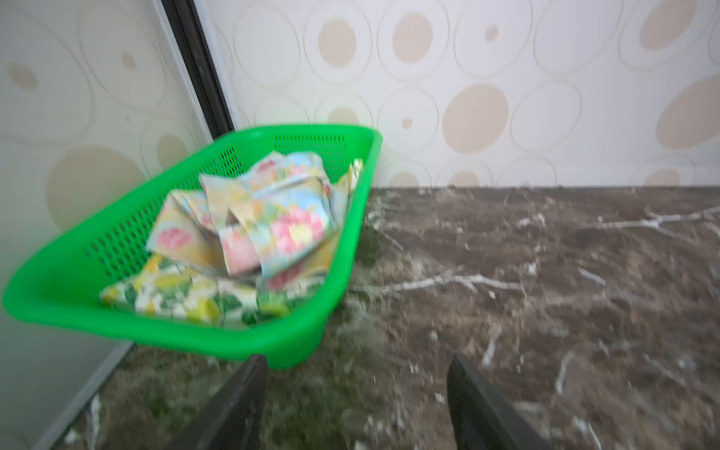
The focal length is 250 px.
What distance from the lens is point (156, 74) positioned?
1.116 ft

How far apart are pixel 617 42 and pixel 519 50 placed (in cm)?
12.7

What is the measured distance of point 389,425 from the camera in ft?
0.614

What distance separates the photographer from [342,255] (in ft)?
0.617

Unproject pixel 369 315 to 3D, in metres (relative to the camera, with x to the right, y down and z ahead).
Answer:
(0.013, 0.087, 0.259)

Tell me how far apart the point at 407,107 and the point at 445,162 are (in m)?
0.118

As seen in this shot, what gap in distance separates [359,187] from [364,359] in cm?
15.2

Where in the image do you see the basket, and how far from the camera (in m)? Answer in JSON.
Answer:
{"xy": [58, 280], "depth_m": 0.206}

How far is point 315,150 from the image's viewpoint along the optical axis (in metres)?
0.445

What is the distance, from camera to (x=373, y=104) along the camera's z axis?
1.390 ft

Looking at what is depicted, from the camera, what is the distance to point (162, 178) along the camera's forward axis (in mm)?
308

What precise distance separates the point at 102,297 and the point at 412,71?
0.456 m

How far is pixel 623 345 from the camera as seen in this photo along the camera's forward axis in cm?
22.2

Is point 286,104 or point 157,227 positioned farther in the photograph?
point 286,104

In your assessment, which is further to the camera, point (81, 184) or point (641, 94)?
point (641, 94)

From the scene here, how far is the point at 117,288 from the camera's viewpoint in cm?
22.7

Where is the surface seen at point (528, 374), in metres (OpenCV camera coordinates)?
(0.141, 0.115, 0.208)

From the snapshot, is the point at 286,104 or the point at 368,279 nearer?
the point at 368,279
